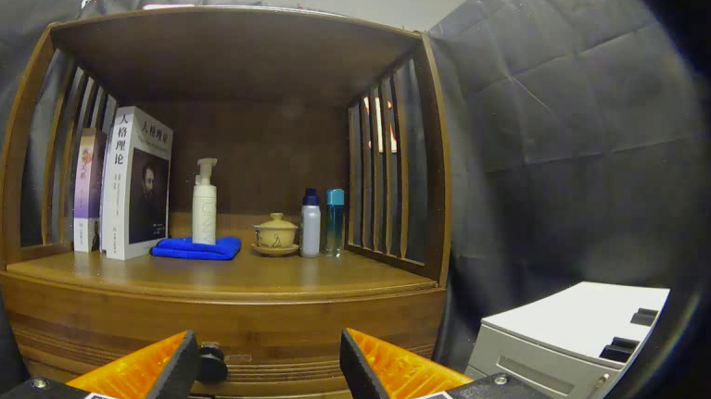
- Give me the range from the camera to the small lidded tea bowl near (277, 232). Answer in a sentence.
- The camera sees the small lidded tea bowl near (277, 232) at a depth of 50.8cm.
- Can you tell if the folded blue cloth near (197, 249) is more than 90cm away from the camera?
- no
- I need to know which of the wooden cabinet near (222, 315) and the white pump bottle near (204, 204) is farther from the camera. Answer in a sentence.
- Measured from the camera, the farther of the wooden cabinet near (222, 315) and the white pump bottle near (204, 204) is the white pump bottle.
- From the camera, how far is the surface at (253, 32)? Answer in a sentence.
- The surface at (253, 32) lies at roughly 35.1cm from the camera.
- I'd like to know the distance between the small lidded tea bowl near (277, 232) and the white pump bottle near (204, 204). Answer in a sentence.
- The distance of the small lidded tea bowl near (277, 232) from the white pump bottle near (204, 204) is about 14.4cm.
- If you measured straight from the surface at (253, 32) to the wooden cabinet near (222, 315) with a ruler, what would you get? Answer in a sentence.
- As the crow flies, the surface at (253, 32) to the wooden cabinet near (222, 315) is 41.5cm.
